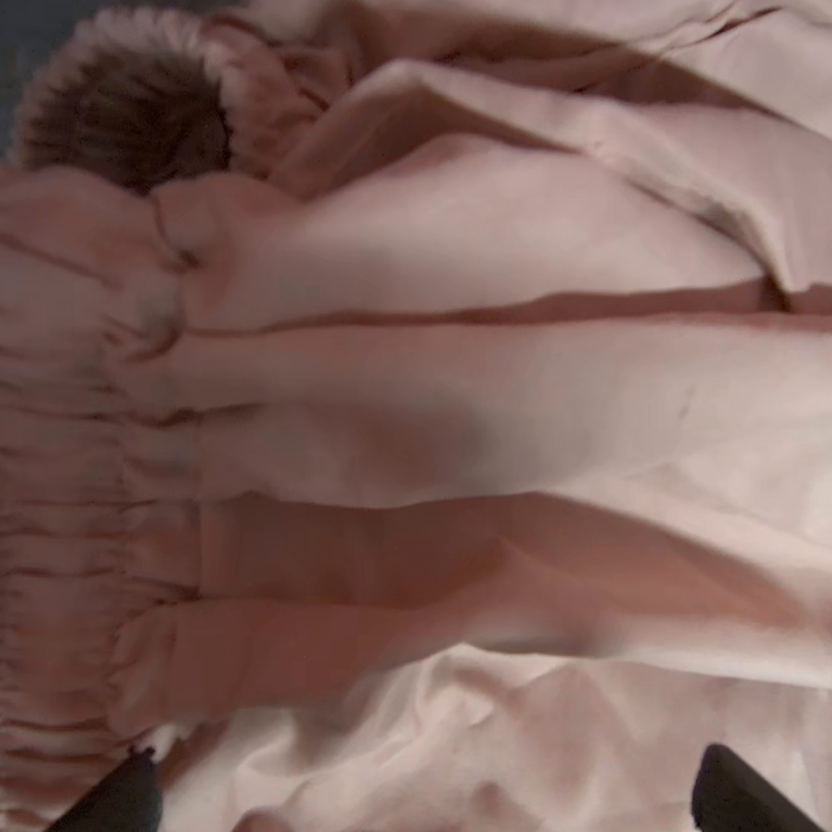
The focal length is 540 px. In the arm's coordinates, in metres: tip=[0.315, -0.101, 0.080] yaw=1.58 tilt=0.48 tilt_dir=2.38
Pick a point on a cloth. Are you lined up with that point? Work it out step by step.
Cloth: pixel (780, 235)
Going straight down, the gripper lands at: (340, 625)
Gap right in the picture: about 0.085 m
Gap up in the picture: about 0.095 m
Picture right, in the arm's axes = (cos(yaw), sin(yaw)) = (cos(1.58), sin(1.58)) = (-0.009, 1.000)
Picture up, in the arm's axes = (-sin(yaw), cos(yaw)) = (-1.000, -0.009)
Move = gap right * picture right + gap up * picture up = 0.085 * (-0.009, 1.000) + 0.095 * (-1.000, -0.009) = (-0.096, 0.084) m
Target = tip + move = (0.315, -0.101) + (-0.096, 0.084) = (0.219, -0.017) m
Distance to move = sqrt((-0.096)^2 + 0.084^2) = 0.128 m
Lined up (within 0.02 m)? 0.128 >= 0.02, so no
